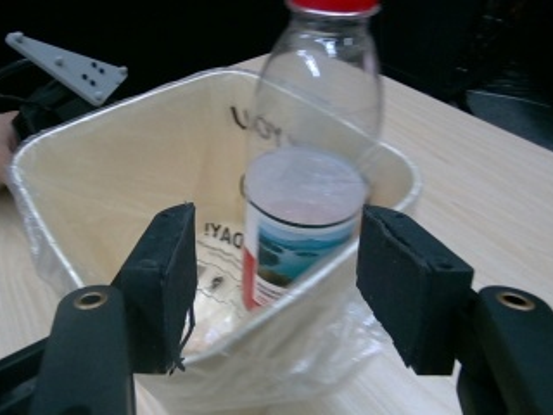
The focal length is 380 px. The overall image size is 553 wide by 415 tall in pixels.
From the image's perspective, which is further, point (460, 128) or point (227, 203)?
point (460, 128)

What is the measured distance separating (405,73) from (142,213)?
1.796 metres

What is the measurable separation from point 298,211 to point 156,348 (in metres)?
0.104

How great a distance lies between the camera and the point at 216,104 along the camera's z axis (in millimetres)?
262

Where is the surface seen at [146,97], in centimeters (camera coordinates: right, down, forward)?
(-8.0, -6.7, 22.3)

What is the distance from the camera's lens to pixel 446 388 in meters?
0.257

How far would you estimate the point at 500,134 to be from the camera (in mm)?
480

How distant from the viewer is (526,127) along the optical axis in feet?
5.511

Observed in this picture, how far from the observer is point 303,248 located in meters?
0.179

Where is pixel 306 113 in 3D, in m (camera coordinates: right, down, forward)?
(0.011, -0.036, 0.145)

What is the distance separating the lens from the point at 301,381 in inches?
6.69

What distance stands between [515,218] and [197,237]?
0.301m

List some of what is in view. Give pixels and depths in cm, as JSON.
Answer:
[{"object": "bottle", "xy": [317, 185], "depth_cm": 16.1}]

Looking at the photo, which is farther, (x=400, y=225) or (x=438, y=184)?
(x=438, y=184)

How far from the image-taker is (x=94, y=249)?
0.243m

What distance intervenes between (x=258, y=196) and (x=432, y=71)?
5.930ft

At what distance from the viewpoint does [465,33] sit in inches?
63.58

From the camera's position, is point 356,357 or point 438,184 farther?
point 438,184
